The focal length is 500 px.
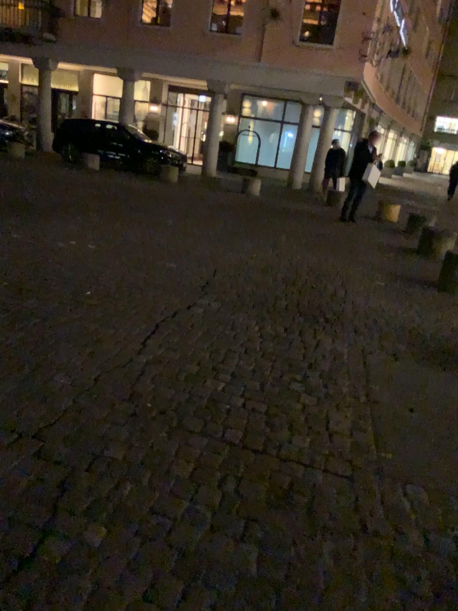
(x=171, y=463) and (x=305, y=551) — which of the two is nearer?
(x=305, y=551)

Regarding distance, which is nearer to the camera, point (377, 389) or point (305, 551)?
point (305, 551)

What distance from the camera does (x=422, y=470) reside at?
2.12 meters

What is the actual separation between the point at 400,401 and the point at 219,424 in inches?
43.3

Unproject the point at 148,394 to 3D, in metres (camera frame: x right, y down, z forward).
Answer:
(-0.38, 0.45, 2.37)

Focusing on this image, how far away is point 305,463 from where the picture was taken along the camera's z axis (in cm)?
204

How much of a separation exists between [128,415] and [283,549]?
0.89 meters

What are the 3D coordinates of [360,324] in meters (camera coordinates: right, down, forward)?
(1.02, 0.20, 3.87)

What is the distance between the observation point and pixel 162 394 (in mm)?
2387

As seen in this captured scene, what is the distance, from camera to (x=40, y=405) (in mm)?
2131

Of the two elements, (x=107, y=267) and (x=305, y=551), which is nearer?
(x=305, y=551)

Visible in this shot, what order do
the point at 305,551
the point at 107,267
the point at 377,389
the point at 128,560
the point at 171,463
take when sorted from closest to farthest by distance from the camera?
the point at 128,560
the point at 305,551
the point at 171,463
the point at 377,389
the point at 107,267

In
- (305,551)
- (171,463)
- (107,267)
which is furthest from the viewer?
(107,267)

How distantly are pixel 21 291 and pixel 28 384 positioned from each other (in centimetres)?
132

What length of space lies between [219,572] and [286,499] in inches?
17.5

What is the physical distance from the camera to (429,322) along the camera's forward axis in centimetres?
422

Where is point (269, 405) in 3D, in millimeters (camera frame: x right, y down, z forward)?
(201, 520, 2445)

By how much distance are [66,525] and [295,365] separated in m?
1.70

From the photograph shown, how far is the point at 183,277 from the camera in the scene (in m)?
4.36

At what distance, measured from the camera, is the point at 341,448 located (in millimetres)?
2182

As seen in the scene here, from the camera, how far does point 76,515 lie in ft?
5.16

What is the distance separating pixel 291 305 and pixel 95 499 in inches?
104

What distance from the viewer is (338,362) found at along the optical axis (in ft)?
10.1
